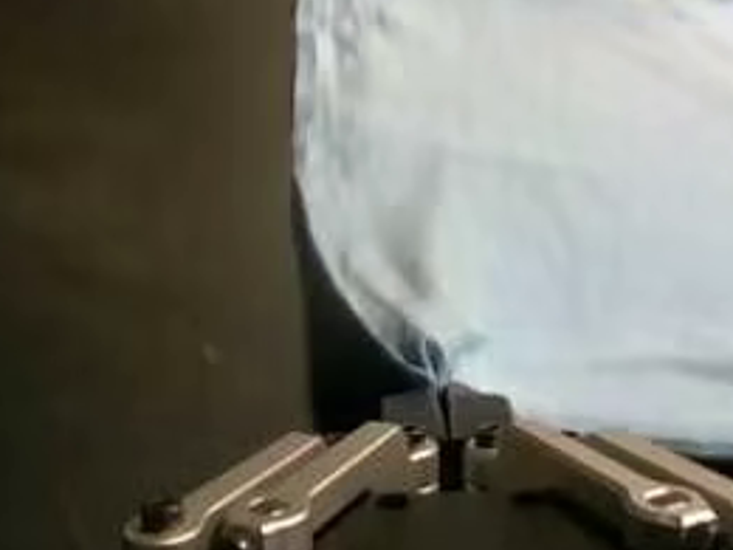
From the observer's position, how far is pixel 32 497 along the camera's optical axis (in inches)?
8.17

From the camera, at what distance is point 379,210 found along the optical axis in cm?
31.2

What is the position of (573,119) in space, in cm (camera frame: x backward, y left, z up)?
(-39.0, -8.9, 6.7)

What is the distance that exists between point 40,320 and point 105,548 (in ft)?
0.230

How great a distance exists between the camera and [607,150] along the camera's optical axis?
0.376 meters

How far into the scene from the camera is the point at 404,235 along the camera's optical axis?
0.996 ft

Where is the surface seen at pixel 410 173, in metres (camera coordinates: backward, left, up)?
(-0.334, -0.016, 0.037)

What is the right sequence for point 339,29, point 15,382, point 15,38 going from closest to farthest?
point 15,382
point 15,38
point 339,29

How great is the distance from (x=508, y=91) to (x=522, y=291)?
13.6 centimetres

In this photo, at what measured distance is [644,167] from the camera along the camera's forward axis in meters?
0.370

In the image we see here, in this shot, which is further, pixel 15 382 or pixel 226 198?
pixel 226 198

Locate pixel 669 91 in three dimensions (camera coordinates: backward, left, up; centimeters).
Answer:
(-43.2, -14.5, 8.8)

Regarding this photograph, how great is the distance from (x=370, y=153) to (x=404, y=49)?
0.308 ft

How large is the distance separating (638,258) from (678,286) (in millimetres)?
17

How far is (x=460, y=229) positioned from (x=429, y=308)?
41 millimetres

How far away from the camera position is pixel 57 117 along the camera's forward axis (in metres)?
0.318

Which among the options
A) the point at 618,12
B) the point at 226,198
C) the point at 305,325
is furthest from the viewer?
the point at 618,12

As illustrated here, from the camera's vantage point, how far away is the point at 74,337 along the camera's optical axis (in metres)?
0.245

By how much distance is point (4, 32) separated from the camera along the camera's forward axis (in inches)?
13.93

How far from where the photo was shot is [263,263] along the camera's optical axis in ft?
0.923

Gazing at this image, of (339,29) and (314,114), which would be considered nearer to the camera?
(314,114)

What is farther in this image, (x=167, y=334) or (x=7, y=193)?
(x=7, y=193)

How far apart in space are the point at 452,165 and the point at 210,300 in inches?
4.69
